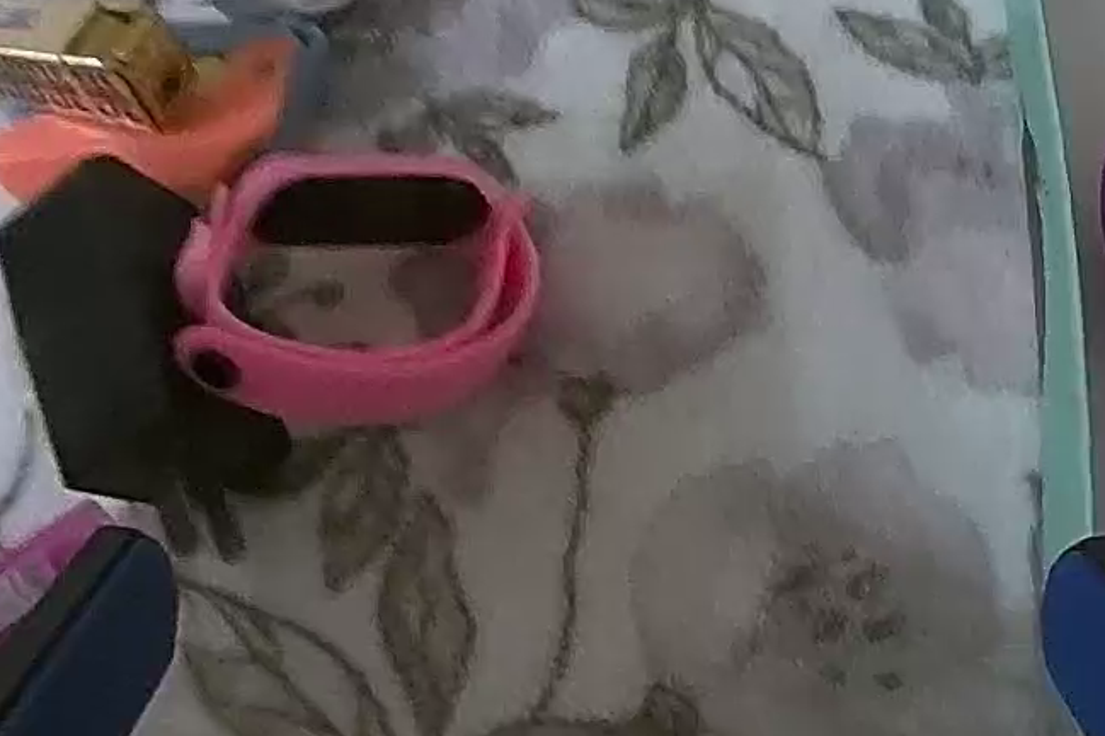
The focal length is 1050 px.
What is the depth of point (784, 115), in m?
0.207
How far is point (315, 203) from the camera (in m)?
0.177
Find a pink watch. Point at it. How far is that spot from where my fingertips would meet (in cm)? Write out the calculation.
Where the fingertips would meet: pixel (609, 519), depth ≈ 12.9 cm
Pink watch: pixel (293, 193), depth ≈ 17.4 cm
Ahead = object depth − fingertip depth = 17.4 − 12.9 = 4.5 cm
Right of the fingertips ≈ -5.3 cm
Down from the fingertips ≈ -4.3 cm
Straight-line distance = √(ahead² + right² + down²) = √(4.5² + (-5.3)² + (-4.3)²) = 8.2 cm
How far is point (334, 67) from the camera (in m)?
0.221
